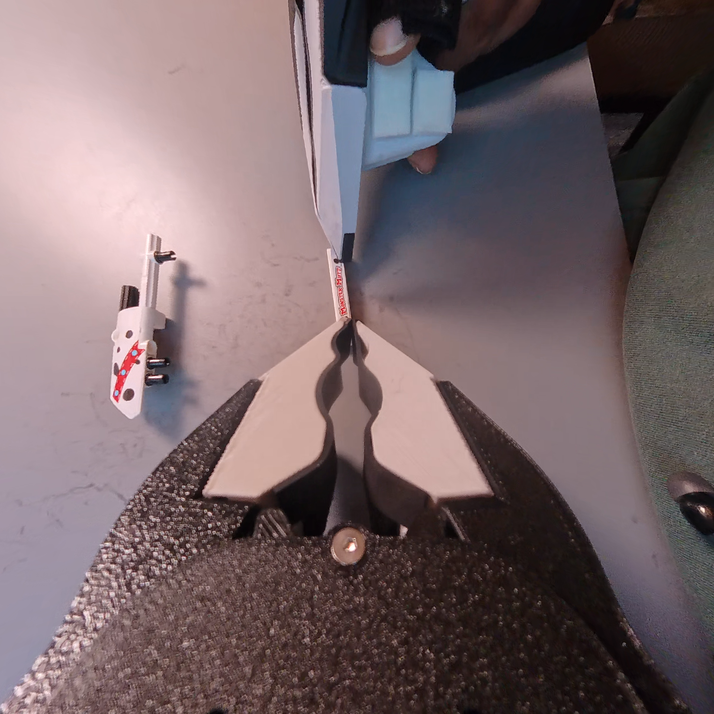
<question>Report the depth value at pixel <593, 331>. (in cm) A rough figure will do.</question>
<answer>It's roughly 16 cm from the lens.</answer>
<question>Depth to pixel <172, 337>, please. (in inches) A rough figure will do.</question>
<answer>Roughly 6 in.</answer>
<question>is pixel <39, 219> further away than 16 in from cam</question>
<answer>No</answer>
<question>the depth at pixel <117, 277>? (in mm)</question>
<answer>168 mm, roughly.</answer>
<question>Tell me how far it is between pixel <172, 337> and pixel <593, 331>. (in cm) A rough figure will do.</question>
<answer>Best guess: 22 cm.</answer>
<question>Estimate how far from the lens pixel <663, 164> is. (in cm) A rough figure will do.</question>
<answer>It's about 16 cm away.</answer>
